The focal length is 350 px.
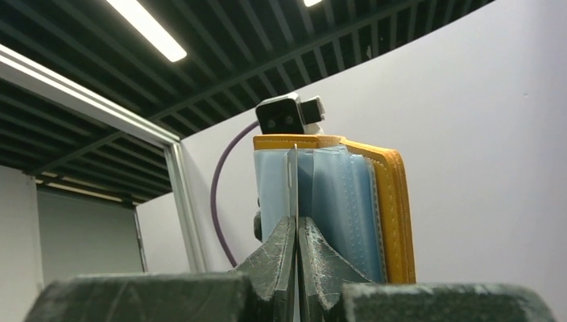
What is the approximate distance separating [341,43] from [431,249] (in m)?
2.534

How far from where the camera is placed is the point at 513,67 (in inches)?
26.34

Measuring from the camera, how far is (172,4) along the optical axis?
2.142 metres

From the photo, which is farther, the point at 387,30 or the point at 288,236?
the point at 387,30

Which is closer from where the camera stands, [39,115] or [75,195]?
[39,115]

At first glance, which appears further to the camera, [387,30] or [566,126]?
[387,30]

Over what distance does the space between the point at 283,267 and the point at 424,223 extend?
63.7cm

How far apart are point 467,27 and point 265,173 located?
0.728 metres

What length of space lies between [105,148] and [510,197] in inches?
129.38

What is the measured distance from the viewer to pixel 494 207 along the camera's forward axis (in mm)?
620

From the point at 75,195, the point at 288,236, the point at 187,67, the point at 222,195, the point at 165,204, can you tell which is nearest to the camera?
the point at 288,236

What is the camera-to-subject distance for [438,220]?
64.8cm

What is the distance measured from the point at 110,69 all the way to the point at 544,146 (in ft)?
8.061

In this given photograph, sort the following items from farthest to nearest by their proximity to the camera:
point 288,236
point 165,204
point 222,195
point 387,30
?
point 387,30 → point 165,204 → point 222,195 → point 288,236

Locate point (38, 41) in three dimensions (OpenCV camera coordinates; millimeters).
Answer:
(-1416, -689, 2092)

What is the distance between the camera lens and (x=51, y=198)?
336.1cm

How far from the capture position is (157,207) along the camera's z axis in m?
1.058

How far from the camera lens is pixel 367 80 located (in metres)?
0.776

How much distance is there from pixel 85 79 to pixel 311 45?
160.9 centimetres

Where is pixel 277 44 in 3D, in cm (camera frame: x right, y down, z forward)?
(-4.4, -90.5, 274.6)

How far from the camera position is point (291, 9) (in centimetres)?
248.3

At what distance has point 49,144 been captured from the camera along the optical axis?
9.653 ft

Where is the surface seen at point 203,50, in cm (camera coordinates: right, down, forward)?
(-57.3, -79.3, 255.6)
